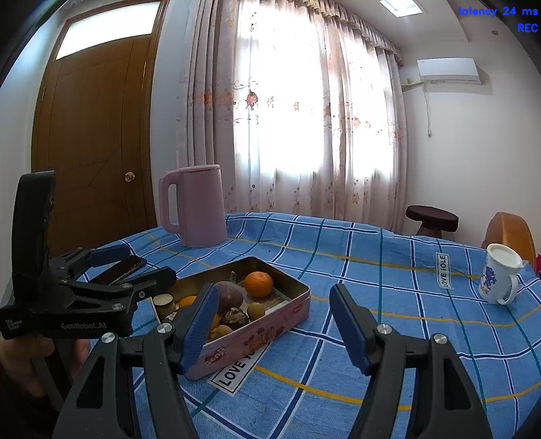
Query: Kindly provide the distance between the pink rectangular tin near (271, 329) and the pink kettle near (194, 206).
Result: approximately 38.3 cm
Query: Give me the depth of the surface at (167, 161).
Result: approximately 96.2 cm
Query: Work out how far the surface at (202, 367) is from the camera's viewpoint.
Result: approximately 17.8 cm
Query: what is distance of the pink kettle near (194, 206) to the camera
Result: approximately 50.5 cm
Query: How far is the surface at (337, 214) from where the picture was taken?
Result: approximately 161.5 cm
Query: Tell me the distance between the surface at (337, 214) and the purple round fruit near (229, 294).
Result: approximately 148.1 cm
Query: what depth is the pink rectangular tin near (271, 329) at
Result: approximately 23.5 cm
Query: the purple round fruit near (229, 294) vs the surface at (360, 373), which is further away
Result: the purple round fruit near (229, 294)
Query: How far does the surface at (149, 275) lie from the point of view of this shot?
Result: approximately 13.1 cm
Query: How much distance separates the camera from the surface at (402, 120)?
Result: approximately 178.5 cm
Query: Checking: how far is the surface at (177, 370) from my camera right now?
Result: approximately 5.9 cm
